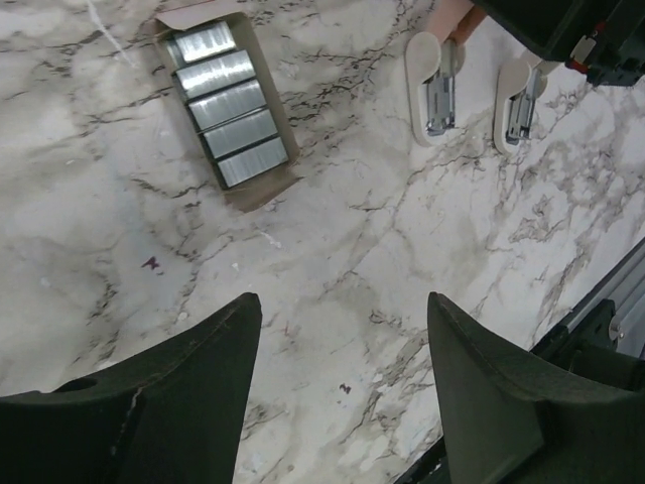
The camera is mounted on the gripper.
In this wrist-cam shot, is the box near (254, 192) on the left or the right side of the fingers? Left.
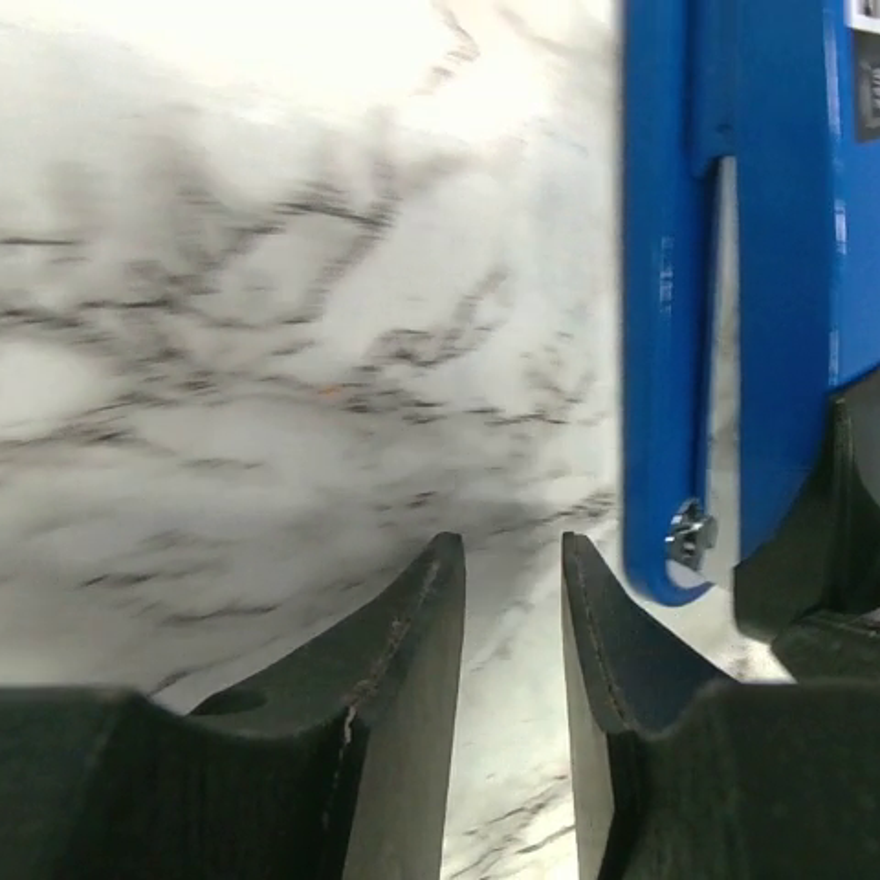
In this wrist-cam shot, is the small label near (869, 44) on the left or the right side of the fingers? Right.
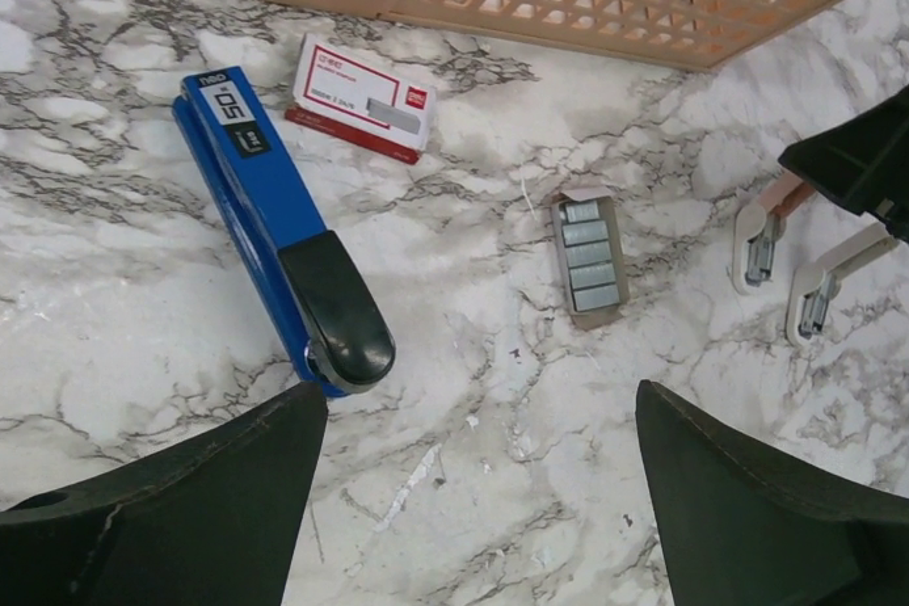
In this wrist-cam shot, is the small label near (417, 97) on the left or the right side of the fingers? Left.
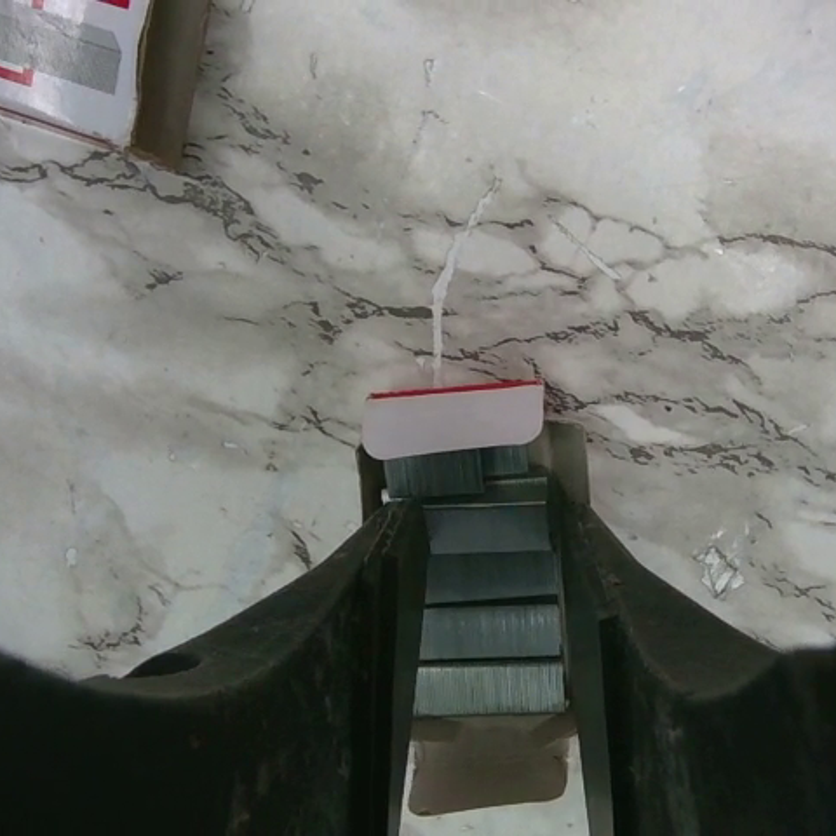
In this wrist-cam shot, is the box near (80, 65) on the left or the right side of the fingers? Left.
